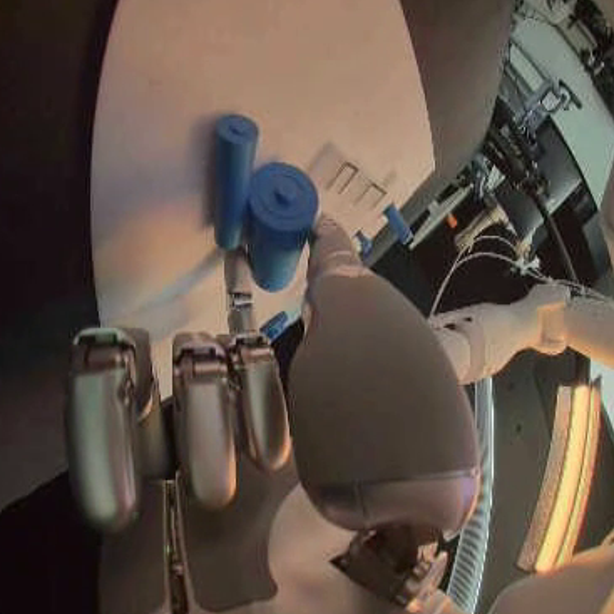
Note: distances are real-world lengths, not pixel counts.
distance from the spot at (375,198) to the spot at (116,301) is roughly 19 centimetres
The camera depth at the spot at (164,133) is 6 centimetres.
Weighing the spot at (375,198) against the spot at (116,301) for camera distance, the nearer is the spot at (116,301).
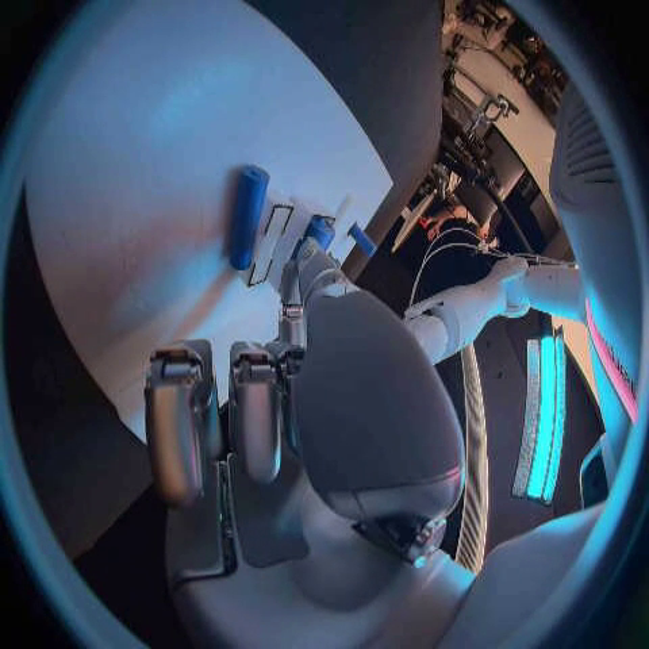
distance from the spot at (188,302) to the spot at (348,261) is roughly 35 centimetres
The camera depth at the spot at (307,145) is 10 centimetres.
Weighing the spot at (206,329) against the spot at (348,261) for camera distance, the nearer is the spot at (206,329).
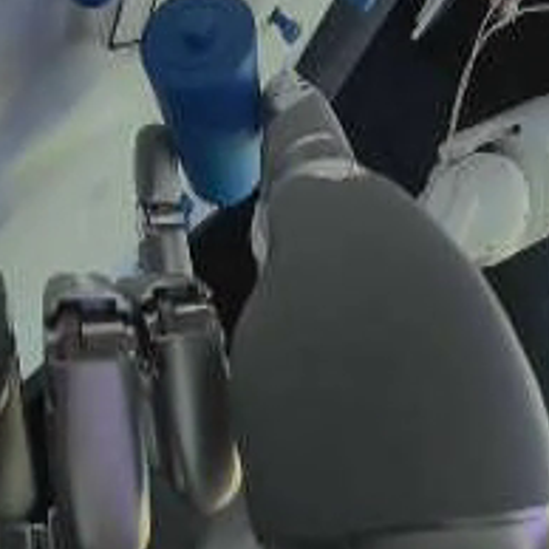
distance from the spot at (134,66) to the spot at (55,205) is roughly 7 centimetres
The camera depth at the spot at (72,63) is 12 centimetres.
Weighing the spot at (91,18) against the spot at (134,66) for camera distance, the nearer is the spot at (91,18).
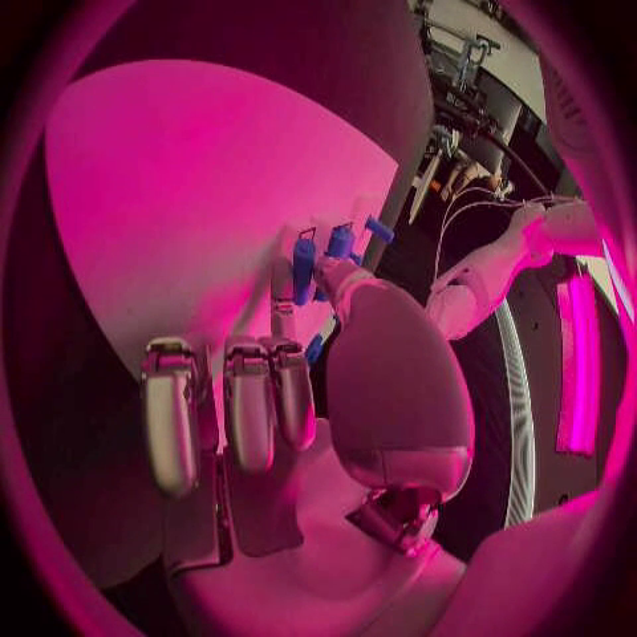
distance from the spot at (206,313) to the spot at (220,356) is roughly 4 centimetres
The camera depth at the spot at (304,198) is 12 centimetres.
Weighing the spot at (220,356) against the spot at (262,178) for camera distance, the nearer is the spot at (262,178).
